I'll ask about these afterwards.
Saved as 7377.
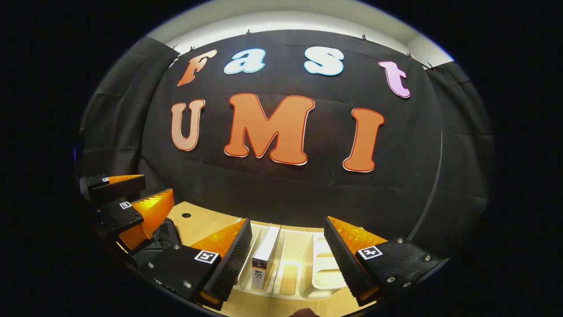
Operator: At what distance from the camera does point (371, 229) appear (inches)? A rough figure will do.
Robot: 24
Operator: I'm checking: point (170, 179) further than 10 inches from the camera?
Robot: yes
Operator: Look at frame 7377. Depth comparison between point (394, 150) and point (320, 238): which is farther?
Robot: point (394, 150)
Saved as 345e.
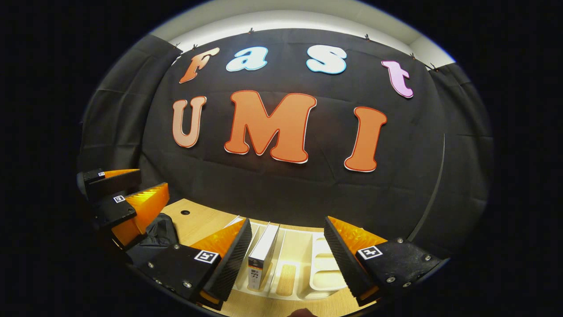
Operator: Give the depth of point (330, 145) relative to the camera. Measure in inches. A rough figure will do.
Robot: 21
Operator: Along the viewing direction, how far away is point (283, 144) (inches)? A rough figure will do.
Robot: 22
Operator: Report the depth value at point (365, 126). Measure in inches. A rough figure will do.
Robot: 19
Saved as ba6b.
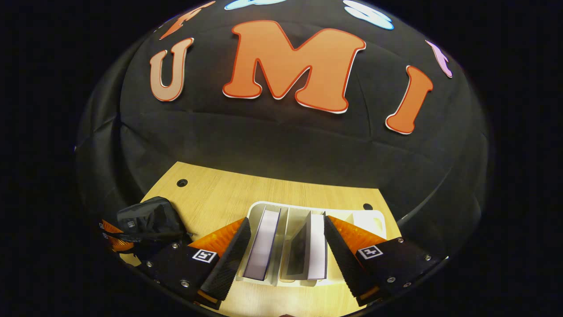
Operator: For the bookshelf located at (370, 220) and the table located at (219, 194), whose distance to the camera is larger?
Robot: table
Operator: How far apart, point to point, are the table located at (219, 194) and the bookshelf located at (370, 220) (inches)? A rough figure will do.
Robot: 20
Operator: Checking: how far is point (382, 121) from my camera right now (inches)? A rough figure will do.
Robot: 14
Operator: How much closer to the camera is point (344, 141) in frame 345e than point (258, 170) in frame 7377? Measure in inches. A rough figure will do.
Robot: 4
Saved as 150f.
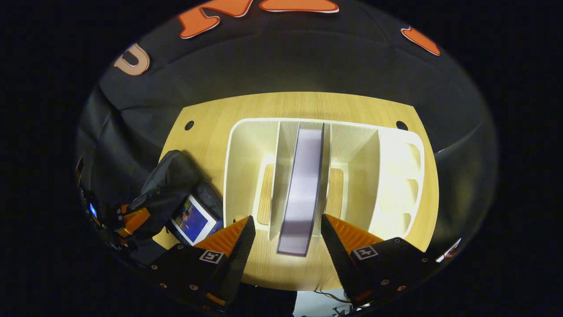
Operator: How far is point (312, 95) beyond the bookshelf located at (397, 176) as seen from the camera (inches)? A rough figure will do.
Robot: 11
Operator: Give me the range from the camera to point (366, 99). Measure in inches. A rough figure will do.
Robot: 16
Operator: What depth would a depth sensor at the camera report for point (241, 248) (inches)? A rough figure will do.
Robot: 4
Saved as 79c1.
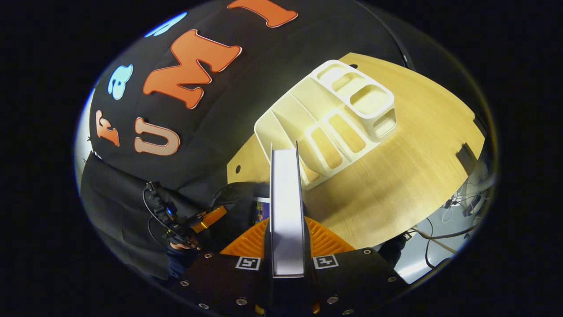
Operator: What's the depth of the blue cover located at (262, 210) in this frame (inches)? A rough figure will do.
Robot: 19
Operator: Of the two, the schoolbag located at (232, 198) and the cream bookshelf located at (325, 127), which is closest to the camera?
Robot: schoolbag
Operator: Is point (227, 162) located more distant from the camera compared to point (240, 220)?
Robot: yes
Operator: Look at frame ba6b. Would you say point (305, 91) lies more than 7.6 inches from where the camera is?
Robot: yes
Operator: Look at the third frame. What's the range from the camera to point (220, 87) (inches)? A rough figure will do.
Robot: 14
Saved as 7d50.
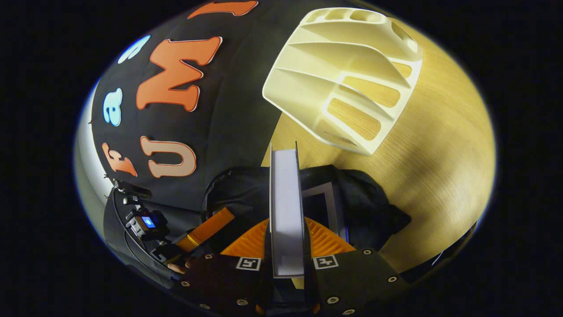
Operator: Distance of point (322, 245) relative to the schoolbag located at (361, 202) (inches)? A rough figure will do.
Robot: 6
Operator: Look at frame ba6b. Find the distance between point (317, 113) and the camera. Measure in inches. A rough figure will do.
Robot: 15
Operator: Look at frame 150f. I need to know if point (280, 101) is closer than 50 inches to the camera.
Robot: yes
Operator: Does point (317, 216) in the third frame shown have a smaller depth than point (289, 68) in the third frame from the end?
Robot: yes
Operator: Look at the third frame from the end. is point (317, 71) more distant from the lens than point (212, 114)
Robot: no
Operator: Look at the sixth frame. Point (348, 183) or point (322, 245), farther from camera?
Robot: point (348, 183)
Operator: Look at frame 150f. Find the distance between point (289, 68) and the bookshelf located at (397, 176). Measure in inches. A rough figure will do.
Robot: 16
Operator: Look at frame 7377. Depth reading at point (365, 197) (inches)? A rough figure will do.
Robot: 22
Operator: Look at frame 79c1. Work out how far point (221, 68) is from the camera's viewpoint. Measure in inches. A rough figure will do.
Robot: 16
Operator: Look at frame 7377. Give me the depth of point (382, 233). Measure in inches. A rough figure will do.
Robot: 23
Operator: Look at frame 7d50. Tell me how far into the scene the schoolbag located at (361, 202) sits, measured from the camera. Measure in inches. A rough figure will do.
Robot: 8
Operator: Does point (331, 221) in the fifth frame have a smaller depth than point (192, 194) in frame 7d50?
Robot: yes
